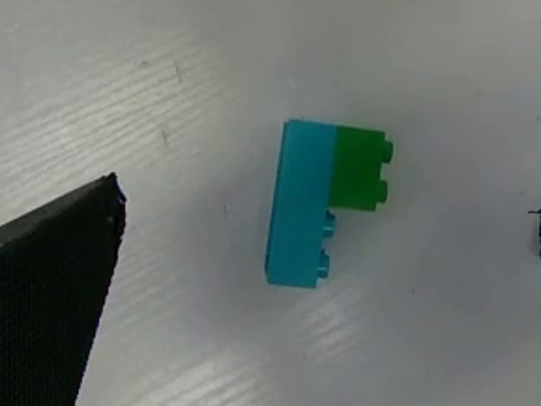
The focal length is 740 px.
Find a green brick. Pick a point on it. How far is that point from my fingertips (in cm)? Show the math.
Where the fingertips would meet: pixel (325, 198), depth ≈ 14.9 cm
Green brick: pixel (354, 189), depth ≈ 28.5 cm
Forward = object depth − fingertip depth = 28.5 − 14.9 = 13.6 cm
Right of the fingertips ≈ 0.6 cm
Down from the fingertips ≈ 1.3 cm
Straight-line distance = √(forward² + right² + down²) = √(13.6² + 0.6² + 1.3²) = 13.7 cm
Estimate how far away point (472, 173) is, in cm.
32.5
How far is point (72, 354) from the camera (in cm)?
12.6
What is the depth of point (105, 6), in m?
0.303
